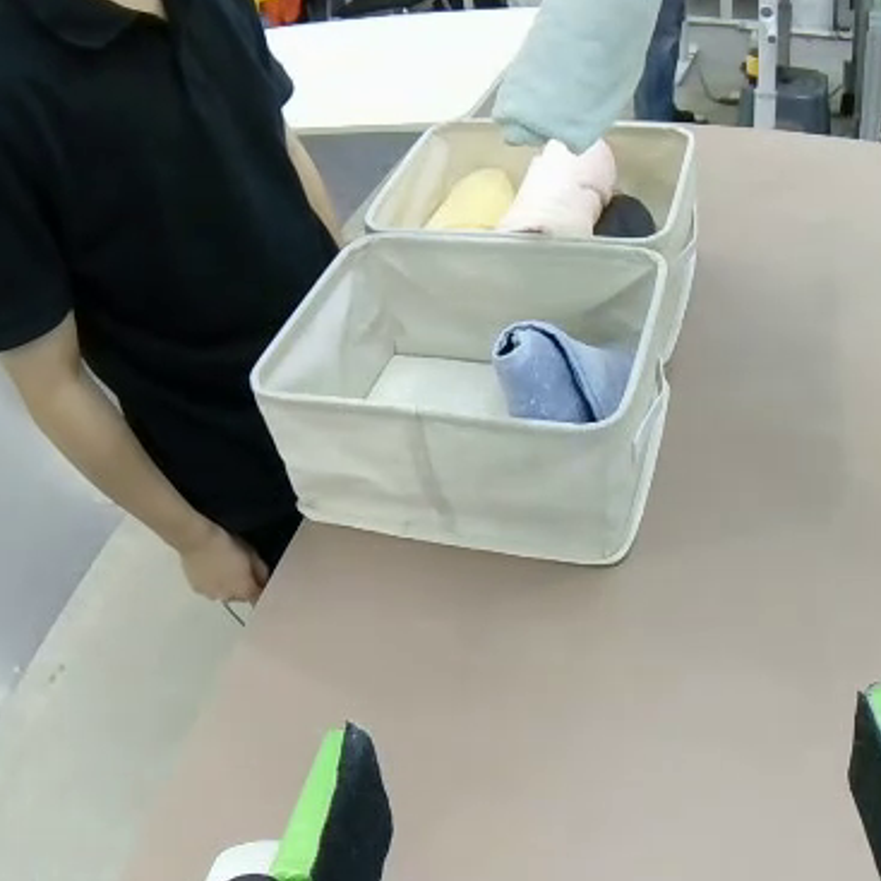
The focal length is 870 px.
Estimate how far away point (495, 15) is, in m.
1.593
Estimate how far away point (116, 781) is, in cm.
149.1
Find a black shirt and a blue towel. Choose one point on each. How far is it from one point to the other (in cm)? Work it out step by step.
Black shirt: pixel (109, 178), depth ≈ 62.7 cm
Blue towel: pixel (558, 378), depth ≈ 56.3 cm
Offset across the image ≈ 40.3 cm
Depth offset = 62.7 − 56.3 = 6.4 cm
Total distance = √(offset across the image² + depth offset²) = √(40.3² + 6.4²) = 40.8 cm
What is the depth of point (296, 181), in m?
0.831
